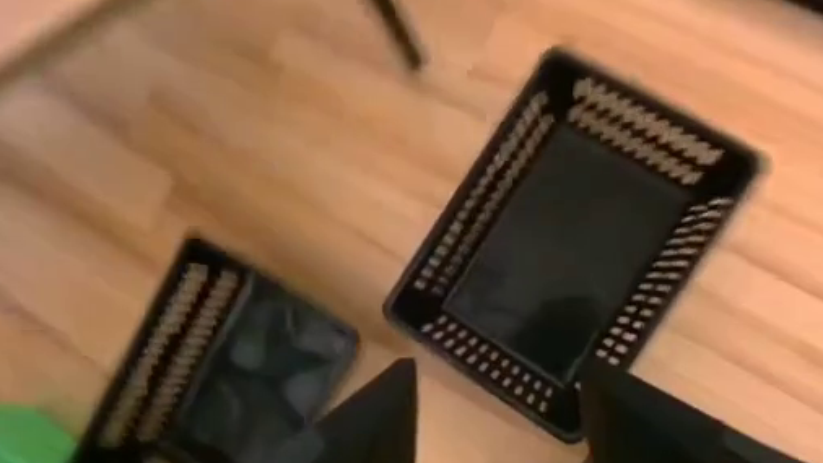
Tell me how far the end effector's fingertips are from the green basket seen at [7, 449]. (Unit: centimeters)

About 32.6 cm

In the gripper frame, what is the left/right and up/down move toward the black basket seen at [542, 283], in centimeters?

3.8 cm right, then 4.6 cm down

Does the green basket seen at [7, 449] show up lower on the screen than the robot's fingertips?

Yes

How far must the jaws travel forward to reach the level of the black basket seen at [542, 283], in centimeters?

About 18.2 cm

